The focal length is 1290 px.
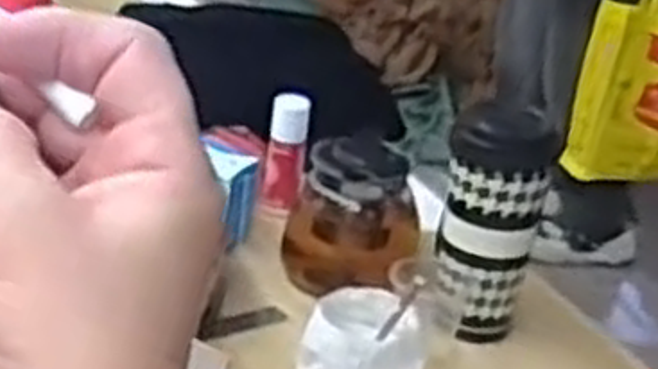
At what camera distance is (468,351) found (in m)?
1.069

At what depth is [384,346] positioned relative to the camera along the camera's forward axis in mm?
929

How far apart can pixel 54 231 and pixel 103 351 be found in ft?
0.090

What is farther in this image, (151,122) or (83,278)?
(151,122)

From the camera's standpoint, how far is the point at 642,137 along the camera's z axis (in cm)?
274.5

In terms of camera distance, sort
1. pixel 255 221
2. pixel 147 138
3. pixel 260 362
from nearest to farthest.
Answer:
pixel 147 138
pixel 260 362
pixel 255 221

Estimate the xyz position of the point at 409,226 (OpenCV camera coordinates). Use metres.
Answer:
(0.074, 0.039, 1.190)

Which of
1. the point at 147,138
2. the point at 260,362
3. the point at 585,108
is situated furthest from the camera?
the point at 585,108

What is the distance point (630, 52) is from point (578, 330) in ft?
5.613

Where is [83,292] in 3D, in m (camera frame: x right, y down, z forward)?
(-0.051, 0.022, 0.265)

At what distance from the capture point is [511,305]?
1.103 m

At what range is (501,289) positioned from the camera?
3.599 feet

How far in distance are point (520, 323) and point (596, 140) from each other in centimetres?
170.5

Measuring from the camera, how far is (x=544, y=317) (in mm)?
1116

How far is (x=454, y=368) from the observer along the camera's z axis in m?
1.056

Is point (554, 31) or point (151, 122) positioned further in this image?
point (554, 31)

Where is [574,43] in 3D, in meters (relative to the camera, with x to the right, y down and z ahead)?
(0.534, -0.306, 2.870)

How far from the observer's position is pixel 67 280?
26.4cm

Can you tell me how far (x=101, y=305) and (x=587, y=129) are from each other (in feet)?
8.434

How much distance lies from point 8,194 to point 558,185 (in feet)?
8.954

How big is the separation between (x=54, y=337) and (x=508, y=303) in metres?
0.862

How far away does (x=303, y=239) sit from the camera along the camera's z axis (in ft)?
3.841

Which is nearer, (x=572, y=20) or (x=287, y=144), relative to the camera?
(x=287, y=144)
